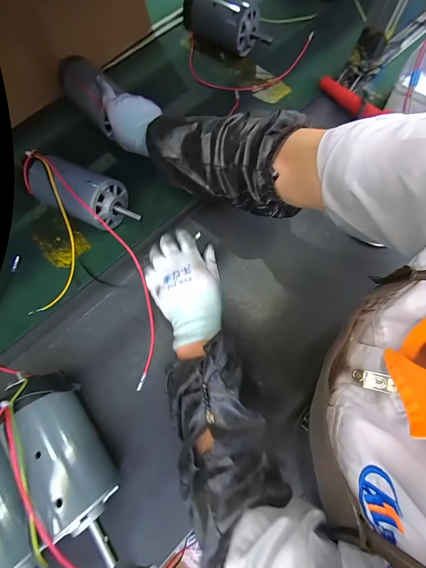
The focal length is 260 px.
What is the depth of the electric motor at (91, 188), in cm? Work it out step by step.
Edge pixels: (27, 174), (141, 217)
Actual size ≈ 19.6 cm
Size in the image = √((141 - 27)² + (217 - 174)²) = 122 px
Distance = focal length · actual size / size in the image = 260 · 19.6 / 122 = 41.8 cm
